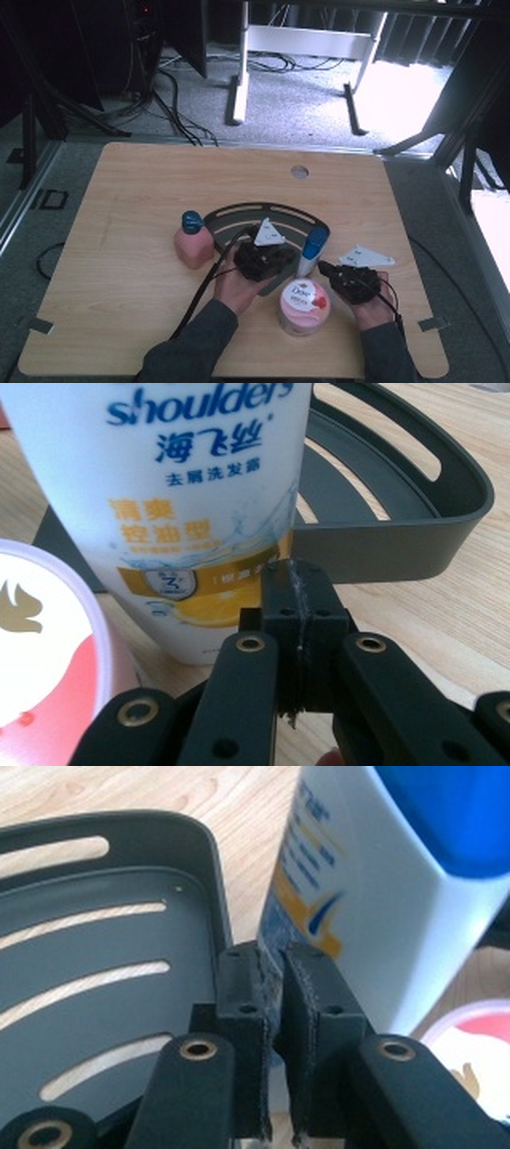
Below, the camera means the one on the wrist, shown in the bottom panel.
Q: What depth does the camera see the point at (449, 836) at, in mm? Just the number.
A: 94
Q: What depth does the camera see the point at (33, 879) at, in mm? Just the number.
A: 227
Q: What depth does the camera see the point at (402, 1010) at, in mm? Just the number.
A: 120
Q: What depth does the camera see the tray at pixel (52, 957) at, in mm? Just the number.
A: 206
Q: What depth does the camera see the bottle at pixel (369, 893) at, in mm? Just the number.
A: 112
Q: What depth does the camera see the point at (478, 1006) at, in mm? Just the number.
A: 142
